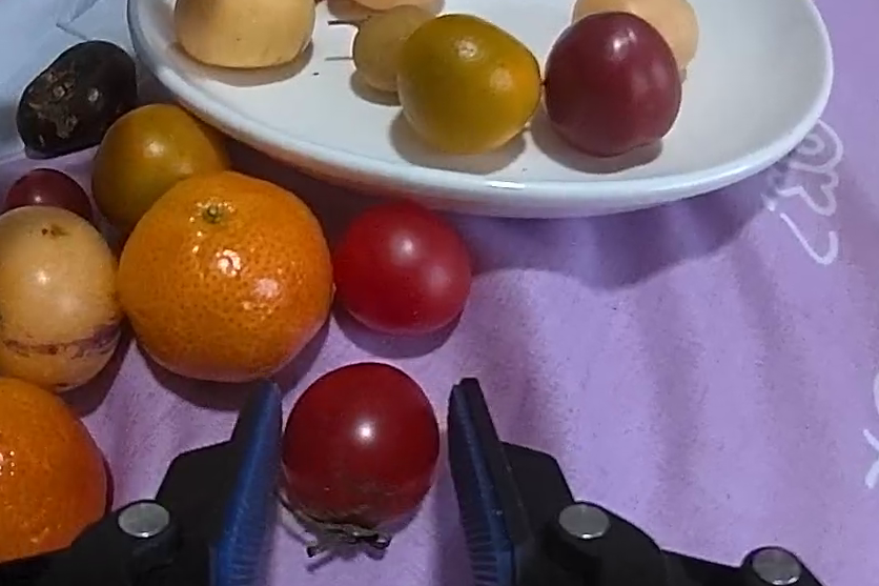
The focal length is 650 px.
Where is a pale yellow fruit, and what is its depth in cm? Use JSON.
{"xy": [243, 5], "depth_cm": 18.9}
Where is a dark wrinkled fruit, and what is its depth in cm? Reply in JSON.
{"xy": [67, 109], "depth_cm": 19.5}
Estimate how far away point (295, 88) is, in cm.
20.7
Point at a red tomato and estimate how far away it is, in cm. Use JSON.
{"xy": [401, 262], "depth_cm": 14.1}
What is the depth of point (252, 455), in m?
0.094
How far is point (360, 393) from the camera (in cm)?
11.2
